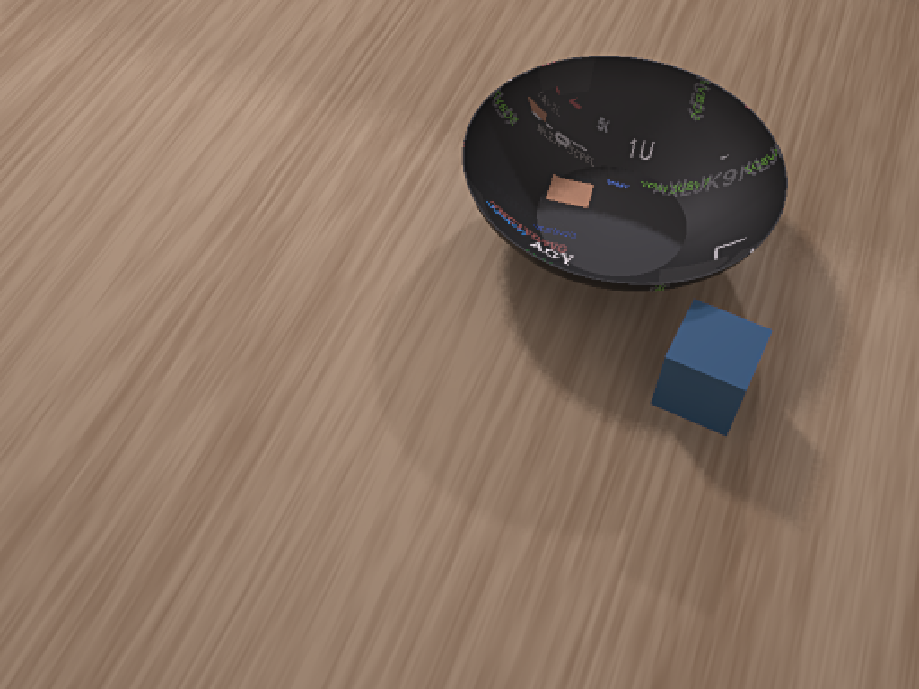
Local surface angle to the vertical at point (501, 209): 47°
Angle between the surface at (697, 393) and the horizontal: 90°
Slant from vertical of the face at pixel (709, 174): 50°
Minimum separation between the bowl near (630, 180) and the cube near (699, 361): 9 mm
